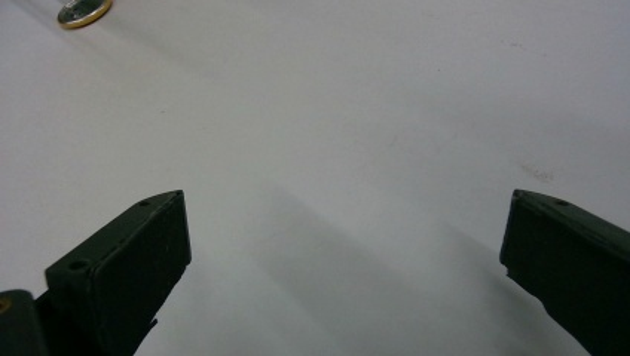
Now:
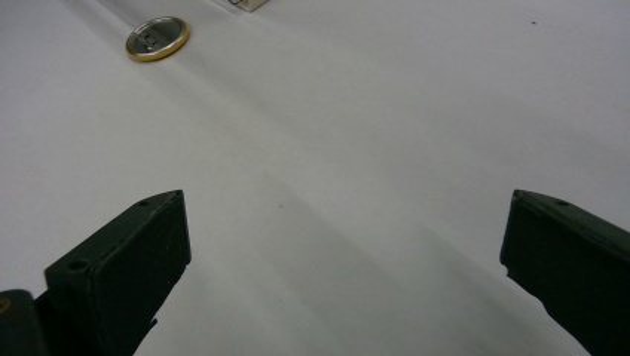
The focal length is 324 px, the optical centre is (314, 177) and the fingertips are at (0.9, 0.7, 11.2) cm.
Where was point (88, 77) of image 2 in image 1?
[25, 45]
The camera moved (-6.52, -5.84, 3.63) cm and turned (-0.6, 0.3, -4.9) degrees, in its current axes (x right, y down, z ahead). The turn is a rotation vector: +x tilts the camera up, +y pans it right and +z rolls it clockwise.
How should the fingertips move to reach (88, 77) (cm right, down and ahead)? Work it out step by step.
Match in image 1: (25, 45)
Lens distortion: small
Corrected for the turn = (25, 45) rotated by (0.6, -0.3, 4.9) degrees = (33, 16)
Parallax in y = 16 - 77 = -61 px
Pixels from centre = 16 - 177 = -161 px
Depth = (focal length * move down - pixels from centre * move ahead) / parallax = (324 * (-5.84) - (-161) * 3.63) / (-61) = (-1892.16 - (-584.43)) / (-61) = -1307.73 / (-61) = 21.4 cm
Right of the camera: about -15.1 cm
Down from the camera: about -6.7 cm
From the fingertips = (right, down, depth) - fingertips = (-15.1, -6.7, 21.4) - (0.9, 0.7, 11.2) = (-16.0, -7.4, 10.2) cm
Between the fingers? no
